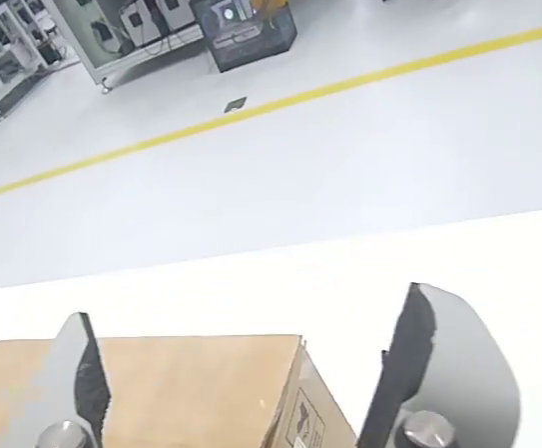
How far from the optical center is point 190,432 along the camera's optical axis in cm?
25.2

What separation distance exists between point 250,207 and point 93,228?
0.83 metres

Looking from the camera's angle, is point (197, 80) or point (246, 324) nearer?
point (246, 324)

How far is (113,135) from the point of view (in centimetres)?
301.9

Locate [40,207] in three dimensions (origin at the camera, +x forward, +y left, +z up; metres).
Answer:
(2.645, 1.303, 0.088)

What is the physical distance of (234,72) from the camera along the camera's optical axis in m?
3.00

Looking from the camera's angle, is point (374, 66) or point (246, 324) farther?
point (374, 66)

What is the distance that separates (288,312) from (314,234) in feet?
3.61

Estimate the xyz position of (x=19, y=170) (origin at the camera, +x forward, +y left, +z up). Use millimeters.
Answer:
(3266, 1735, 358)

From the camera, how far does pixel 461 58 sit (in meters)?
2.13

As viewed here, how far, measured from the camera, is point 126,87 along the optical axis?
364.4 centimetres

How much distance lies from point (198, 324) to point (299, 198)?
126.1cm

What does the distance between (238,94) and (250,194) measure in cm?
97.6

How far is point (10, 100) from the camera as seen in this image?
15.823 feet

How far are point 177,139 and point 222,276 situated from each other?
2.09 metres

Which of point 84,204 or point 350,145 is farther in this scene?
point 84,204

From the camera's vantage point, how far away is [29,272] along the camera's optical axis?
214.1 cm

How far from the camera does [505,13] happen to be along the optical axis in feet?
7.51

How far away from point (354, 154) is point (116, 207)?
1.14m

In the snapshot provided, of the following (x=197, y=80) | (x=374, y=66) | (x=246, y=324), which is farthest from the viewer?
(x=197, y=80)

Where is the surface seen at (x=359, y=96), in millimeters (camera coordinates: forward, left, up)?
(2205, -363, 533)

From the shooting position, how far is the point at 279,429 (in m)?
0.24

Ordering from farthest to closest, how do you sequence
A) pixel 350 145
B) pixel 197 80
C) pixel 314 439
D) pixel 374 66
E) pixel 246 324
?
pixel 197 80, pixel 374 66, pixel 350 145, pixel 246 324, pixel 314 439
